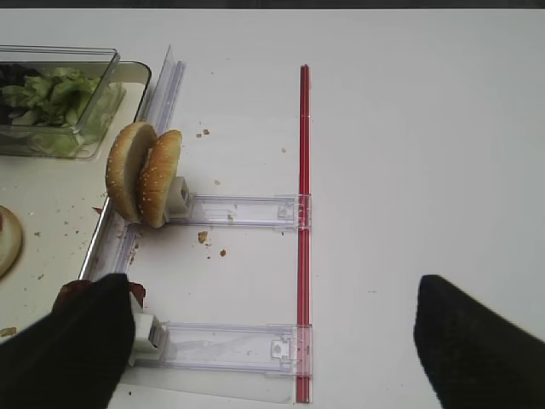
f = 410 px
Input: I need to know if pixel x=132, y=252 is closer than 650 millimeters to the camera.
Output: yes
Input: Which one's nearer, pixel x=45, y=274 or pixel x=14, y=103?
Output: pixel x=45, y=274
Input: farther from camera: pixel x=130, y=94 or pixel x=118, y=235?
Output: pixel x=130, y=94
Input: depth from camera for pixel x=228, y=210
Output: 397 millimeters
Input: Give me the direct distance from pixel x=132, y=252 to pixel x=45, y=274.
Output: 78 millimeters
